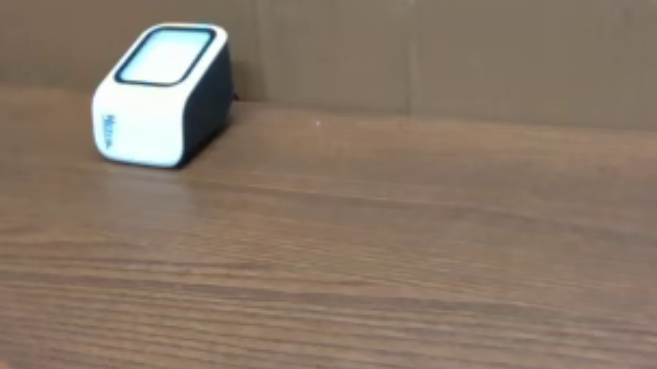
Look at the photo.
Work out how far the point at (124, 246) is from the camera's viewpoint. Use millimeters. A rough figure will do. Digits only.
=> 485
How far off is the point at (222, 48) from whoever took this picture in millimeters? A rough figure will do. Digits only.
=> 608
Let me know the depth of the point at (204, 287). Use millimeters. A rough figure will do. Digits only.
=> 437
depth from camera for the point at (222, 135)
Use millimeters. A rough figure will do. Digits only.
=> 636
How far off is the point at (222, 135) from the point at (222, 48) in millimeters? A rough figure will do. Digits only.
=> 79
